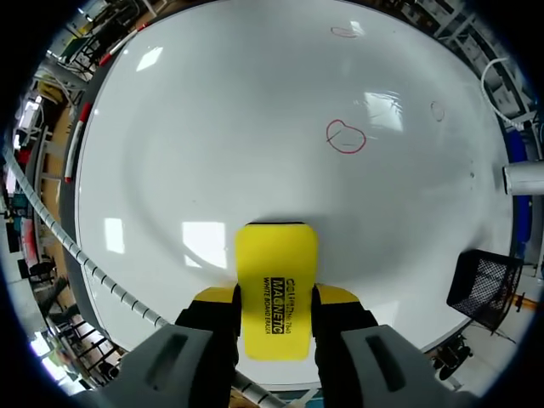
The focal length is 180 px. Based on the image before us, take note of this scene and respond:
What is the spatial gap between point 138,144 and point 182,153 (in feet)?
0.21

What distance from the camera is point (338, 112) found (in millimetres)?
130

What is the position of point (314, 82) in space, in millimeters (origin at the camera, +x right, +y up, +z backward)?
(34, 114, -130)

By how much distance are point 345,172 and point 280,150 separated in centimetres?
5.2

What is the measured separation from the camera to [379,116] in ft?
0.42

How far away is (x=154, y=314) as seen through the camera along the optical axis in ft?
0.43

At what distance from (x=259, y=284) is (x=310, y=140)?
0.11 m

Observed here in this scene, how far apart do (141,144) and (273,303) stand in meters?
0.18

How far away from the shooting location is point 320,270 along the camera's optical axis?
0.13 m

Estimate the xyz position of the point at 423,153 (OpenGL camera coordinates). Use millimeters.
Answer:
(147, 54, -127)

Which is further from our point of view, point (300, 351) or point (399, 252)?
point (399, 252)

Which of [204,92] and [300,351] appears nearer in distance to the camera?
[300,351]

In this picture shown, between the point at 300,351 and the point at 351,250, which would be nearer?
the point at 300,351

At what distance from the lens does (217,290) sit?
88 millimetres

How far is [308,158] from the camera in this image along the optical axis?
13.0cm

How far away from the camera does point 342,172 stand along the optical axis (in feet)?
0.42

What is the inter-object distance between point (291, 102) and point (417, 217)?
152 mm

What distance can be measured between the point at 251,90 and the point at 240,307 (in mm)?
165

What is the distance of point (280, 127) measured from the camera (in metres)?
0.13

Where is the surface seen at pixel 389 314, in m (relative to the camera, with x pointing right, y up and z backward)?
(0.111, -0.104, -0.127)

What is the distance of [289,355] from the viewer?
0.300ft
